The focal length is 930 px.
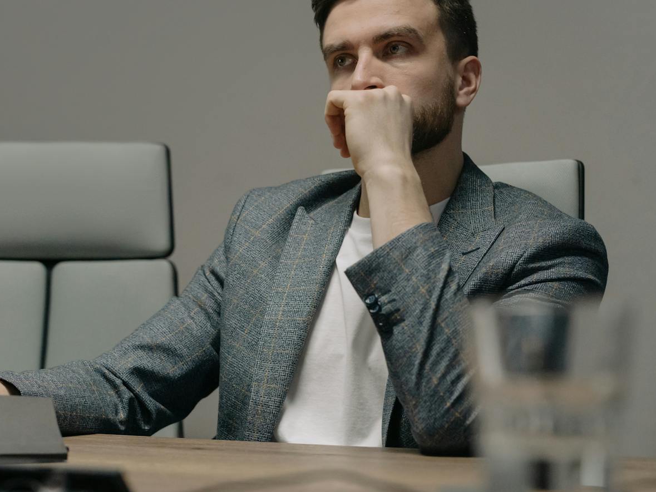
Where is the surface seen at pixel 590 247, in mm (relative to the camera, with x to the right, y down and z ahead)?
(347, 3, 1237)

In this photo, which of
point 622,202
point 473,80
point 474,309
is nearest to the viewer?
point 474,309

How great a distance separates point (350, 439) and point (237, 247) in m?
0.34

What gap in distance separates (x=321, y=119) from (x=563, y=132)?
2.05ft

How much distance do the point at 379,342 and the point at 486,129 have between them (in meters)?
1.19

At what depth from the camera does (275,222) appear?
1.42m

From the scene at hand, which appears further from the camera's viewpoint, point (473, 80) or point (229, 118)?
point (229, 118)

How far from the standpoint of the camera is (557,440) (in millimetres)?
370

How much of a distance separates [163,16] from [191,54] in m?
0.13

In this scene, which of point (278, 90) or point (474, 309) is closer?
point (474, 309)

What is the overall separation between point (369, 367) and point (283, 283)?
0.17 metres

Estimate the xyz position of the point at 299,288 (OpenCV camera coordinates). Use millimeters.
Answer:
(-39, 58, 1278)

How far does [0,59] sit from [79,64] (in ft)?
0.79

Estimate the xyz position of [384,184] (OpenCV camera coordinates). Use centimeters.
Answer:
(7, -8, 116)

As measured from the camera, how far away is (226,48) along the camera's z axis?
253 cm

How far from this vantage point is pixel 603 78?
2310 millimetres

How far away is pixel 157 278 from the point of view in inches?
71.8

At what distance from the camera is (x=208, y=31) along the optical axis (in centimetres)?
254

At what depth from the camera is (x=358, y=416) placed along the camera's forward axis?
1272 mm

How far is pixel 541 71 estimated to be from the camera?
235cm

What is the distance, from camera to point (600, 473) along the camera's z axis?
37 centimetres

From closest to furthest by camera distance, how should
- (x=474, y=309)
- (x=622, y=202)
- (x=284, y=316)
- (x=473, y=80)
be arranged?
(x=474, y=309) → (x=284, y=316) → (x=473, y=80) → (x=622, y=202)
